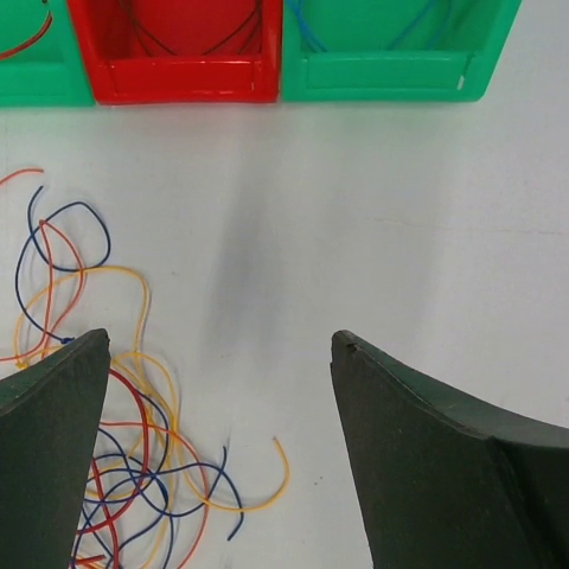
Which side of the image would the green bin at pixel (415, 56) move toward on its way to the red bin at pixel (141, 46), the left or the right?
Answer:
left
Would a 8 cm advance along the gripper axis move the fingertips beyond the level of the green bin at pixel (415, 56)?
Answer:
nope
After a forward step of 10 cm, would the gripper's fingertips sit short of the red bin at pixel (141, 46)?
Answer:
yep
